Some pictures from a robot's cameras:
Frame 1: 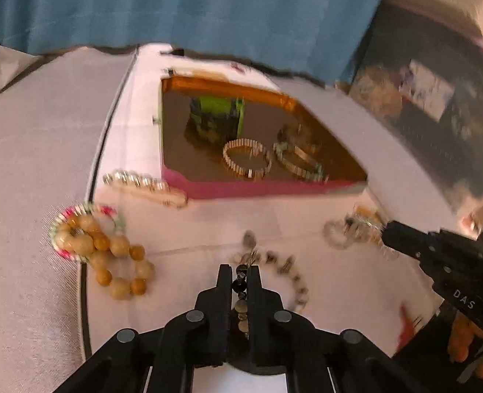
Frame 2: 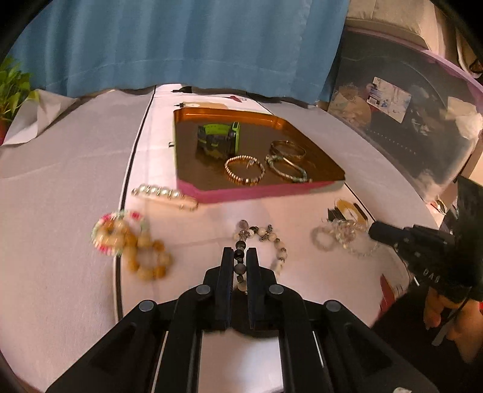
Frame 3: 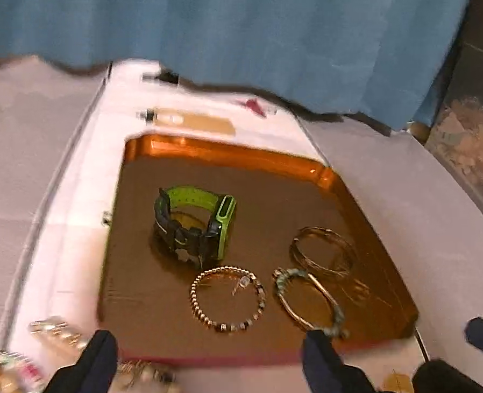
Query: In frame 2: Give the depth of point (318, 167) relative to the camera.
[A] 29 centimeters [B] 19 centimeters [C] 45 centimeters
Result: [A]
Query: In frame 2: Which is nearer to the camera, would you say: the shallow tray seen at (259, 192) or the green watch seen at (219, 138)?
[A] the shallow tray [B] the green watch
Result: [A]
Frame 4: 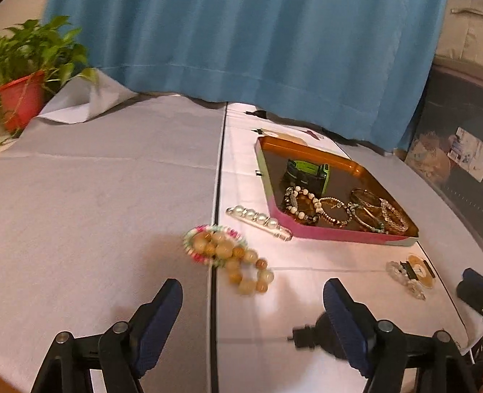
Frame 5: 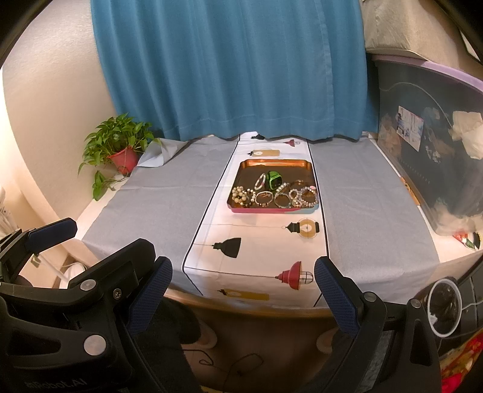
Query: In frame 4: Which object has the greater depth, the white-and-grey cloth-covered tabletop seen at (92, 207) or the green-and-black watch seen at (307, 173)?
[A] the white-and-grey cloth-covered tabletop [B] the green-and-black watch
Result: [B]
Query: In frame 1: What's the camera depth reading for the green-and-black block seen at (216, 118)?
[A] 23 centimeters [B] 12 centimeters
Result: [A]
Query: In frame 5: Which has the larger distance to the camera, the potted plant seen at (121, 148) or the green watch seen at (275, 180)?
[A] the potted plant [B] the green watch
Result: [A]
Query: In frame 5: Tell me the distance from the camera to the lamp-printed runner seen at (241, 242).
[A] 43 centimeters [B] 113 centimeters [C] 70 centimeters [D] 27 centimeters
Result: [A]
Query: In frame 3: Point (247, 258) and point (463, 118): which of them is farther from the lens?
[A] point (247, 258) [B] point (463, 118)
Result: [B]
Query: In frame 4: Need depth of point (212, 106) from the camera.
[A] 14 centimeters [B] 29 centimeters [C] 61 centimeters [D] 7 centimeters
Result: [C]
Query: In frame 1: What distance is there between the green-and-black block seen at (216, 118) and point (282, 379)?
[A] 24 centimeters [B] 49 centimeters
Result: [A]
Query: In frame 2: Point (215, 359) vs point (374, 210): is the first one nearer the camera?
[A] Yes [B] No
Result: [A]
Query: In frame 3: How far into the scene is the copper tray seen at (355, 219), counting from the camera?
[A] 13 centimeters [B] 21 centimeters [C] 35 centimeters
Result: [C]
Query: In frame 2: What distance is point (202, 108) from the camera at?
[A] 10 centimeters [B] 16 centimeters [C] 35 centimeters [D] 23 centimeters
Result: [C]
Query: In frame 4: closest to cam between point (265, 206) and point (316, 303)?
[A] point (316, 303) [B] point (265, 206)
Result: [A]
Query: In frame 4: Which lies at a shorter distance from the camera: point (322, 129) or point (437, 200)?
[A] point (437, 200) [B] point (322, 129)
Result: [A]
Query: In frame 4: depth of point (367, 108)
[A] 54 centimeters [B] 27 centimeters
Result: [A]
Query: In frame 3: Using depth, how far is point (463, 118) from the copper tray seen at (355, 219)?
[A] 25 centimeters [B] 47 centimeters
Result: [B]
